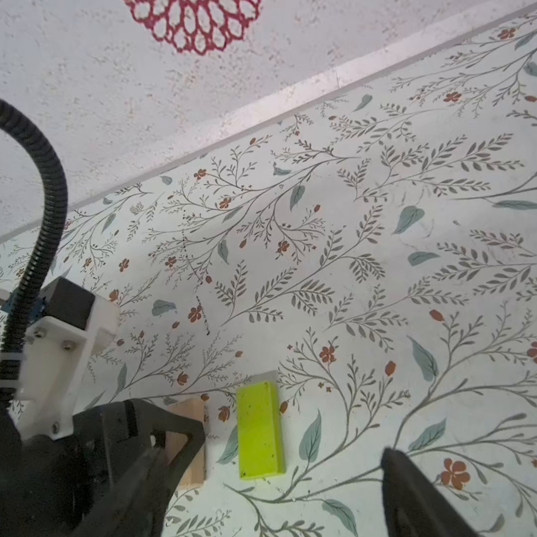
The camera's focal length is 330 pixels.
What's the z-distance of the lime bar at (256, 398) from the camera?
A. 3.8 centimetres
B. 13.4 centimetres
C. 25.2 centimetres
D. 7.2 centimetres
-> C
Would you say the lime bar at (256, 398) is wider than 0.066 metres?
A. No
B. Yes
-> A
